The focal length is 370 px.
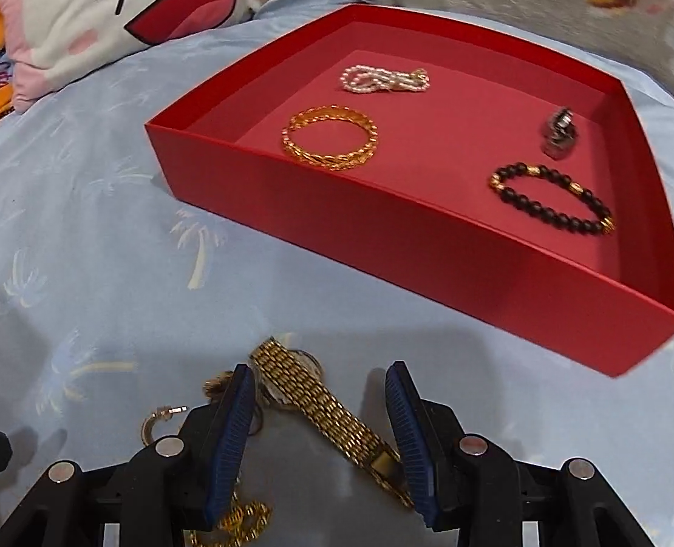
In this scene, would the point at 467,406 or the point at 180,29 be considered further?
the point at 180,29

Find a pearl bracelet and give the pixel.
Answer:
(385, 79)

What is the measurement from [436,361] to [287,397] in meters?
0.06

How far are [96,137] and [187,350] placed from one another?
22.0 centimetres

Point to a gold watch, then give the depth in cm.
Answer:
(324, 403), 12.0 cm

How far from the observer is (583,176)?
0.20 m

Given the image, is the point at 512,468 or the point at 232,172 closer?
the point at 512,468

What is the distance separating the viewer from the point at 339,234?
0.481 feet

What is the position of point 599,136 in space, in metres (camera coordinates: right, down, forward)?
(0.211, -0.110, 0.233)

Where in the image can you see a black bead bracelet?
[552, 200]

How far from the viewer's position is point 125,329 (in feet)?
0.46

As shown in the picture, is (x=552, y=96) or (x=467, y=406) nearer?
(x=467, y=406)

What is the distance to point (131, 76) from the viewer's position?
320mm

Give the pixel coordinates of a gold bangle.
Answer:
(330, 139)

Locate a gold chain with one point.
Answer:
[233,530]

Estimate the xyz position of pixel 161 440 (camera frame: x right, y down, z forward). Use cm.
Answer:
(-4.0, 3.9, 7.4)

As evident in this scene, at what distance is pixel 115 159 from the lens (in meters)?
0.22

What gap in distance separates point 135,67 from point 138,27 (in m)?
0.08

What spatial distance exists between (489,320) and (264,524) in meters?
0.11

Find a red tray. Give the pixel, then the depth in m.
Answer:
[415, 239], 0.128 m

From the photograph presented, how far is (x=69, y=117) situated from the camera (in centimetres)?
27.5

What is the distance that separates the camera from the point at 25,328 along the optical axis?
0.14 meters

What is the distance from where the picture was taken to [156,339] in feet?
0.46
